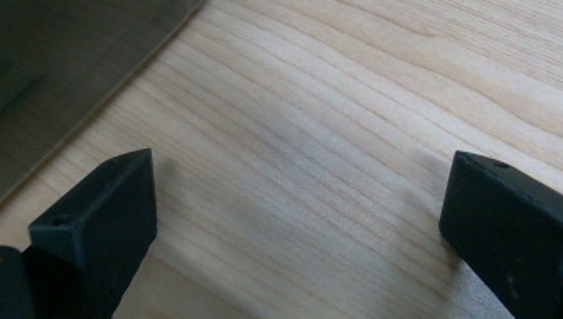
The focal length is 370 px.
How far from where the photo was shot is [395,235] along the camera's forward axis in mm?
102

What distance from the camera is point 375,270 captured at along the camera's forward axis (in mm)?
97

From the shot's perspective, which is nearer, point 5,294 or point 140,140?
point 5,294

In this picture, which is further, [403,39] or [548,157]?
[403,39]

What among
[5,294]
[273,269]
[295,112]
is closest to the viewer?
[5,294]

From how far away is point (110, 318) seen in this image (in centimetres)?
6.7

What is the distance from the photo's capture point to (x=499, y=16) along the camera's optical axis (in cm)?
14.3

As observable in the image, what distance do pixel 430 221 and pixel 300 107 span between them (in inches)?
2.03

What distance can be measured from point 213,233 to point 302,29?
82mm

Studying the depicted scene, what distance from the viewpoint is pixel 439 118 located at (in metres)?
0.12

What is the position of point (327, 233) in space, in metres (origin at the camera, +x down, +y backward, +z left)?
(0.020, -0.101, -0.013)

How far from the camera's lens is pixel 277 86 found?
0.12 m

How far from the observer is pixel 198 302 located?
0.300 ft

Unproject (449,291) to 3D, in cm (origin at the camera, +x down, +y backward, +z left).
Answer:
(3.4, -9.6, -4.3)

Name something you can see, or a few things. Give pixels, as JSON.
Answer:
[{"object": "box wall", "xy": [7, 54]}]

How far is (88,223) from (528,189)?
0.08 meters

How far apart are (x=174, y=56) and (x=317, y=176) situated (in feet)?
0.22

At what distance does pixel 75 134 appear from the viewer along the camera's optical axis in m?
0.11
